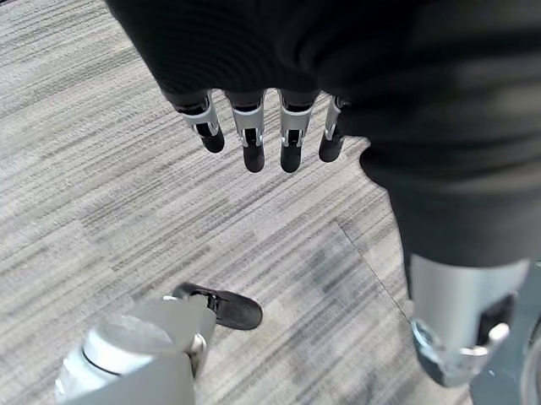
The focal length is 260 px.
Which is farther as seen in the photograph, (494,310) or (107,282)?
(107,282)

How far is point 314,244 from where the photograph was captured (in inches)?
23.44

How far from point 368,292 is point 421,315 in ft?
1.819

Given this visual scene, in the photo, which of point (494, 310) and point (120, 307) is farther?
point (120, 307)

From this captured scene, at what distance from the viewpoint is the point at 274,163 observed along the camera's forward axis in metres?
0.608

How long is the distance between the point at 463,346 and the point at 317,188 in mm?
550

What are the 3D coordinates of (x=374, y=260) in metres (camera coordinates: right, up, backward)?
(0.227, -0.099, -0.619)

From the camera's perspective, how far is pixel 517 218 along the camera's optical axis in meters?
0.057

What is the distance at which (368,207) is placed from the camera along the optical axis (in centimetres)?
64.1

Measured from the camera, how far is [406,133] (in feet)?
0.180

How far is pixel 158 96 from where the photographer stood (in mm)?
568

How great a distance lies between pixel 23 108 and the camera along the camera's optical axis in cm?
50.1

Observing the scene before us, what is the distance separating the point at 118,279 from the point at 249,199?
29.5 centimetres

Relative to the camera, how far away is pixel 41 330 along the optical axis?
461 mm

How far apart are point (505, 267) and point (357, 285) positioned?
1.859 ft

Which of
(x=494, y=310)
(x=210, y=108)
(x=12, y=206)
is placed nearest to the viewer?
(x=494, y=310)

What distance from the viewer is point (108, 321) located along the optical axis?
261 millimetres

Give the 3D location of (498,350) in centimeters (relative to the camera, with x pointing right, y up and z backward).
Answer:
(30.2, -18.1, -36.2)

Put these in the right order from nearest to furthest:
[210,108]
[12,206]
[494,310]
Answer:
[494,310] → [210,108] → [12,206]

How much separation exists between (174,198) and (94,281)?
20.8cm

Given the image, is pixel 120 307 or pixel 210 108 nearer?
pixel 210 108

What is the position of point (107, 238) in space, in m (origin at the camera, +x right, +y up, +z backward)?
(-0.319, -0.039, -0.507)

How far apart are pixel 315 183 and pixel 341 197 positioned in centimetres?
7.1
